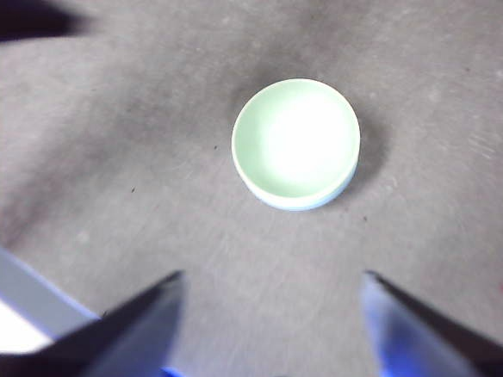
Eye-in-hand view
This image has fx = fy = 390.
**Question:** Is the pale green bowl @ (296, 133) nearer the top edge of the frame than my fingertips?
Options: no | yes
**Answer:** yes

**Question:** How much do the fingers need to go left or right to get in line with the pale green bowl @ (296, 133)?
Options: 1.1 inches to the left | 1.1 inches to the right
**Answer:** 1.1 inches to the right

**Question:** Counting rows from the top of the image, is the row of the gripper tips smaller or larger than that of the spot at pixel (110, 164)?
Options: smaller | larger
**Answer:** larger

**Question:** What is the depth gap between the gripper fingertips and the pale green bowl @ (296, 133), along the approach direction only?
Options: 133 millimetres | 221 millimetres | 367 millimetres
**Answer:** 367 millimetres

